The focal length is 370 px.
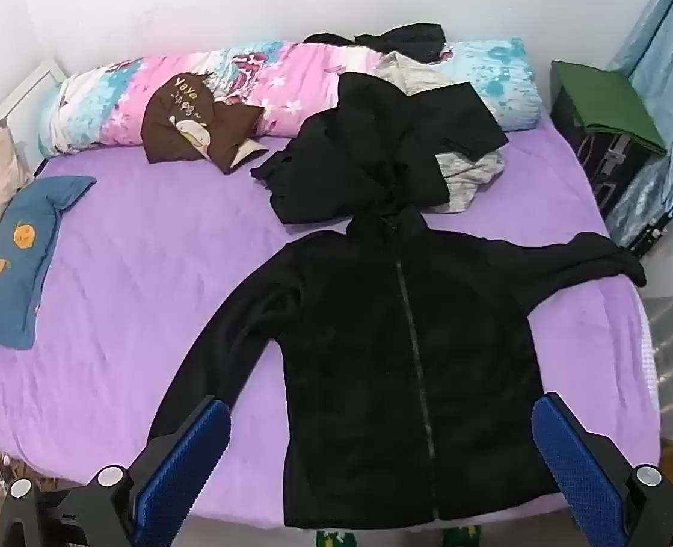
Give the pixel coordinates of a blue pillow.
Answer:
(11, 264)

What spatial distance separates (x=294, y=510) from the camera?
57.7cm

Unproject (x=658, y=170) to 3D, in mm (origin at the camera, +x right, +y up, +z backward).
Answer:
(1066, 385, -879)

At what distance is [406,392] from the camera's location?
0.681 m

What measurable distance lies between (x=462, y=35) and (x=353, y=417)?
133.3 cm

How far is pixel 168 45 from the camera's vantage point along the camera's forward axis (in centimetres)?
119.0

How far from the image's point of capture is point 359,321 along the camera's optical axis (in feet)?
2.514

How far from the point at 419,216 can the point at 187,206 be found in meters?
0.637

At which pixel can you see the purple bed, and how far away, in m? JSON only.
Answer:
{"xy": [132, 294], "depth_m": 0.841}

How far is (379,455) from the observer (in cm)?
61.6

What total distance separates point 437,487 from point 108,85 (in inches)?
64.03

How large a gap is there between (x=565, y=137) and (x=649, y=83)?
0.468 meters

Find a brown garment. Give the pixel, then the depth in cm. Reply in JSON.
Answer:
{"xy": [192, 120], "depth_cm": 106.9}

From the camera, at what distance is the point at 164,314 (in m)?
0.807

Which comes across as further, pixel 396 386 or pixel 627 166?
pixel 627 166

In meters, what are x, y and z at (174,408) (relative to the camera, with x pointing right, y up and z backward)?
(-0.338, -0.266, -0.679)

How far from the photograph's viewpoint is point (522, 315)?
0.741m

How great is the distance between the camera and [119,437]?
0.645 metres

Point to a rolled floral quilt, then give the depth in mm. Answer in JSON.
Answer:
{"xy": [276, 83], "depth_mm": 1106}

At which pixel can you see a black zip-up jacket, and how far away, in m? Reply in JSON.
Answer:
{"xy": [408, 366], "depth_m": 0.709}

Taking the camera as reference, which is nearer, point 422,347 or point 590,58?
point 422,347

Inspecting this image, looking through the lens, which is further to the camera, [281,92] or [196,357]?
[281,92]
